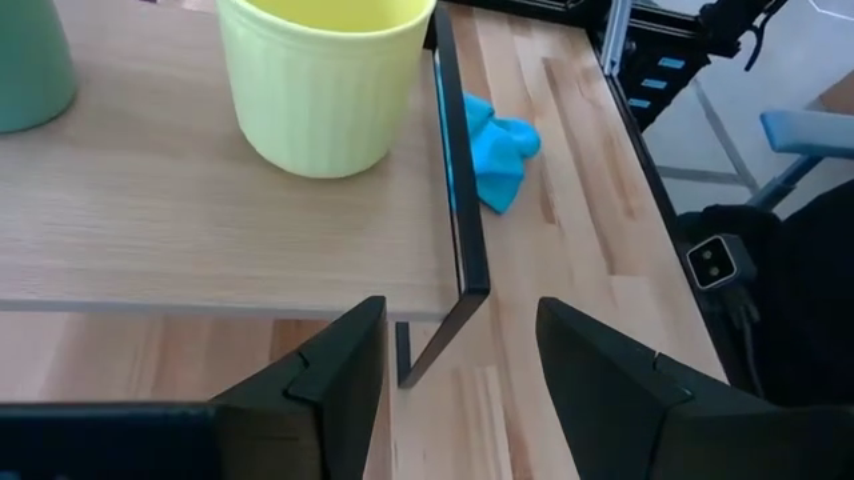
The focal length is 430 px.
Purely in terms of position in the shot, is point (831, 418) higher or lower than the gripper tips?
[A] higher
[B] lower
[B]
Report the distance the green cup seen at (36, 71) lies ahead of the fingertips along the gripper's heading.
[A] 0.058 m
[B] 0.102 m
[B]
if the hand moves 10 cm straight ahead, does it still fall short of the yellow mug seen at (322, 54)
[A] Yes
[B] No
[B]
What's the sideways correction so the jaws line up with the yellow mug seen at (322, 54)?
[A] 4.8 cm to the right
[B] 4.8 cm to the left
[B]
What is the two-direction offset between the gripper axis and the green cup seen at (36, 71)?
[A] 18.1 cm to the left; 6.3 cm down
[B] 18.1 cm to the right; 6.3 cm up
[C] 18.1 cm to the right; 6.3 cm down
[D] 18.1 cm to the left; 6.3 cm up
[D]
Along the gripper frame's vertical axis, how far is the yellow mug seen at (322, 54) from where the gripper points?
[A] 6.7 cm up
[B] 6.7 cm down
[A]
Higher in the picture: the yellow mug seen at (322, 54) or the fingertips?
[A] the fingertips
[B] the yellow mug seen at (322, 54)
[B]
